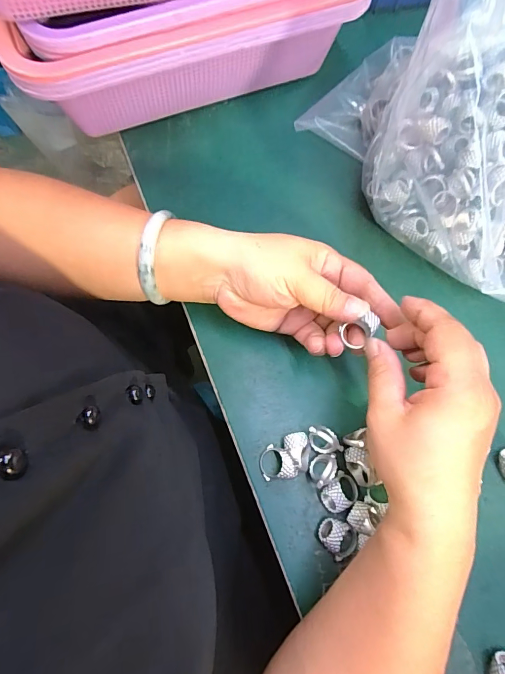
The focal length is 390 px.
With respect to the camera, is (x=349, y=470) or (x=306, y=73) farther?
(x=306, y=73)

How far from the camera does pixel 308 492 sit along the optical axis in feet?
0.948

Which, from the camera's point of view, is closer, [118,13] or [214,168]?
[118,13]

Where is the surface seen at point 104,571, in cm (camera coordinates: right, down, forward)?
(-6.3, 10.0, 16.6)

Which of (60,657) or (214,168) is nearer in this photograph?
(60,657)

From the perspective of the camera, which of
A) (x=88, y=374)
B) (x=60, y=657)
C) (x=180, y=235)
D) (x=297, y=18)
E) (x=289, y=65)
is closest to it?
(x=60, y=657)

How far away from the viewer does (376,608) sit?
203 millimetres

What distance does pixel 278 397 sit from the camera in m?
0.308

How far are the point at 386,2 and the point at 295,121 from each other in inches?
7.56

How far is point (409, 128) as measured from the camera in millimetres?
317

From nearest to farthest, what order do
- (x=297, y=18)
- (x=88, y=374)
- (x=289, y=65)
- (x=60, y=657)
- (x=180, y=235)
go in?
(x=60, y=657), (x=88, y=374), (x=180, y=235), (x=297, y=18), (x=289, y=65)

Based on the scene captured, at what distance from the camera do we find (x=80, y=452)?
17.6cm

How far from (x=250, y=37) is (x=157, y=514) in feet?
1.128

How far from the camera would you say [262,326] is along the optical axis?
0.291 metres

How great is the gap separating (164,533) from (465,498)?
0.154 metres

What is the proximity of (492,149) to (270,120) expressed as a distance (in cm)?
20.3

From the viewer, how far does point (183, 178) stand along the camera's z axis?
36.4 centimetres

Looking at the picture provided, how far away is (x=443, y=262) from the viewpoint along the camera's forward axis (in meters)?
0.317

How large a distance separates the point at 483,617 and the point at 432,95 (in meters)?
0.392

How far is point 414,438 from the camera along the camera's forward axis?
0.669ft

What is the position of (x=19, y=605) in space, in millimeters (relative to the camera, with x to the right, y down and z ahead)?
(-83, 95, 139)

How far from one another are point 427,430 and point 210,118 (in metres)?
0.350

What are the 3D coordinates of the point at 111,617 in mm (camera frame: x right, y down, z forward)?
(-57, 114, 159)
